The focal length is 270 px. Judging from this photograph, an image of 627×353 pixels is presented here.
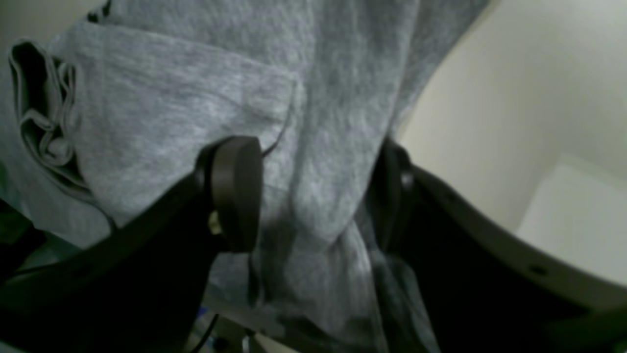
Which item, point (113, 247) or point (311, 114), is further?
point (311, 114)

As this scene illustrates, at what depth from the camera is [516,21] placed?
0.287 feet

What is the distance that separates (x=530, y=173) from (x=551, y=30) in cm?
4.8

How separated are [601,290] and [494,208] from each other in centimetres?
6.9

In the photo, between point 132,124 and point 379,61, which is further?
point 132,124

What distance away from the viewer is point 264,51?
0.117 meters

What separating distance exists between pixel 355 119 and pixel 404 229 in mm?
42

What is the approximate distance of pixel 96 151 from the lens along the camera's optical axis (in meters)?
0.156

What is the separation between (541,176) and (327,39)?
0.095 metres

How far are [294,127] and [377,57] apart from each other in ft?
0.142

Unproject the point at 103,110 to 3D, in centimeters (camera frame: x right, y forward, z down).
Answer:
(-11.7, 14.9, -3.7)

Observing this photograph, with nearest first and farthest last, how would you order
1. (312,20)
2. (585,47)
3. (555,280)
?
(555,280) < (585,47) < (312,20)

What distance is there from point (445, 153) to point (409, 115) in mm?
23

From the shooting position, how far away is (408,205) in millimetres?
83

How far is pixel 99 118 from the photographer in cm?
15.1

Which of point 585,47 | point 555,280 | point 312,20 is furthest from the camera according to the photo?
point 312,20

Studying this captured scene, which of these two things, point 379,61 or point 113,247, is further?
point 379,61

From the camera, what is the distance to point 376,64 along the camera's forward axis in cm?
9.4

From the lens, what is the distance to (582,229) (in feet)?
0.325

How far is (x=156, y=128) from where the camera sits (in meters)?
0.141

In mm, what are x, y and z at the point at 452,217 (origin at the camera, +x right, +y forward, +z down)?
(35, 67, 10)

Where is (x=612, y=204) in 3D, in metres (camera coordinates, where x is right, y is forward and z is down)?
(0.105, 0.093, 0.010)

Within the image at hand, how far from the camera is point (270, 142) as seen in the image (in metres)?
0.120
